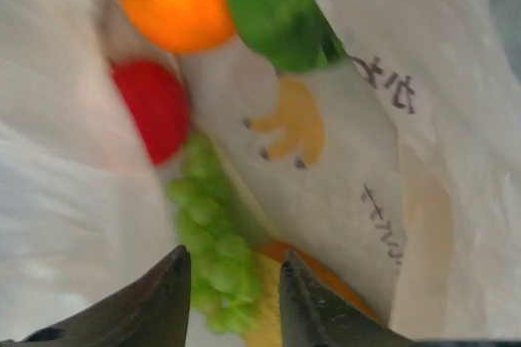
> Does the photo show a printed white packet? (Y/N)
Y
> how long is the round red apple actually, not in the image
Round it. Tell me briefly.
Around 6 centimetres long.
